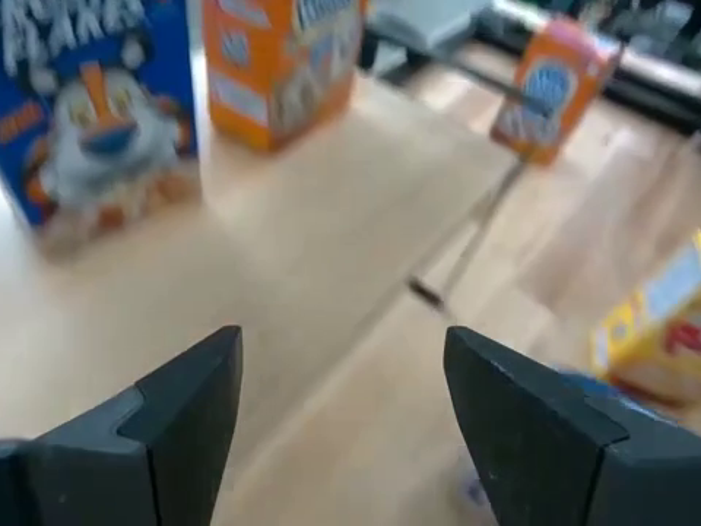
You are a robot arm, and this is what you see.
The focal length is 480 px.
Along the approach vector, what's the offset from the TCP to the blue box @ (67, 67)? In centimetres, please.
~5.7 cm.
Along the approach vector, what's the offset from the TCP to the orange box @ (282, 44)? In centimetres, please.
~11.9 cm.
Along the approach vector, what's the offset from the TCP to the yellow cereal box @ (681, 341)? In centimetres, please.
~16.4 cm.
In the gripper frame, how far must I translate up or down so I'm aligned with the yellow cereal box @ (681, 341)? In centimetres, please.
8.8 cm down.
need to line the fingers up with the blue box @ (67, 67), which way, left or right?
Left.
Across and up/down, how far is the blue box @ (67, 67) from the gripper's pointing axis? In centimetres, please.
8.3 cm left / 6.3 cm up.
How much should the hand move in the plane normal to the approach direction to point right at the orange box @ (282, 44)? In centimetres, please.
2.1 cm left / 7.5 cm up.
